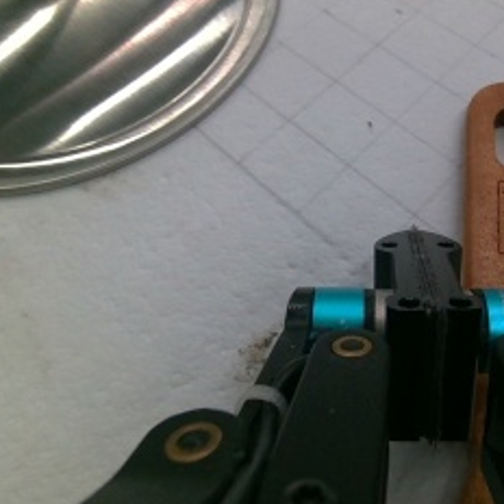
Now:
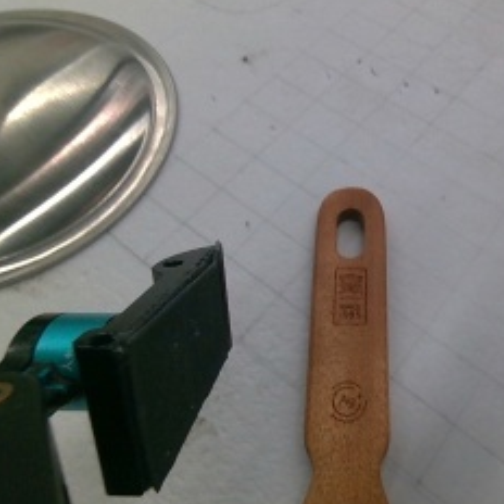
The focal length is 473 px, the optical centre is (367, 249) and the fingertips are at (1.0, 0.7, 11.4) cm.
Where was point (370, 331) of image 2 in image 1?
out of view
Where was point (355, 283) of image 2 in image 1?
out of view
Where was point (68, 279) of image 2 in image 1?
[146, 180]
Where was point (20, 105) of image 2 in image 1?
out of view
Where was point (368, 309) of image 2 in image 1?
out of view
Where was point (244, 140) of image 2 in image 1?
[363, 24]
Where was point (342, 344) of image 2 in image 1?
out of view
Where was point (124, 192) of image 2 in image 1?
[215, 78]
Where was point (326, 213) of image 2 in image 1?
[481, 112]
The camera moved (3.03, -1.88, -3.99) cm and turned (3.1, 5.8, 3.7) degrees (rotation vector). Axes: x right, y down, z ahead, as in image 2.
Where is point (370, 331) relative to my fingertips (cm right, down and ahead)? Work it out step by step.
In image 1: out of view, so can't triangulate
Depth by eye ~ 15.2 cm
Right of the camera = (x - centre x) * depth / focal length = (370 - 367) * 15.2 / 473 = 0.1 cm
Down from the camera = (y - centre y) * depth / focal length = (331 - 249) * 15.2 / 473 = 2.6 cm
Offset = (right, down, depth) - fingertips = (0.1, 2.6, 15.2) - (1.0, 0.7, 11.4) = (-0.9, 1.9, 3.8) cm
Between the fingers? no
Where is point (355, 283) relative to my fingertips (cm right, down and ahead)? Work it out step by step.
In image 1: out of view, so can't triangulate
Depth by eye ~ 15.9 cm
Right of the camera = (x - centre x) * depth / focal length = (355 - 367) * 15.9 / 473 = -0.4 cm
Down from the camera = (y - centre y) * depth / focal length = (283 - 249) * 15.9 / 473 = 1.1 cm
Offset = (right, down, depth) - fingertips = (-0.4, 1.1, 15.9) - (1.0, 0.7, 11.4) = (-1.4, 0.4, 4.5) cm
Between the fingers? no
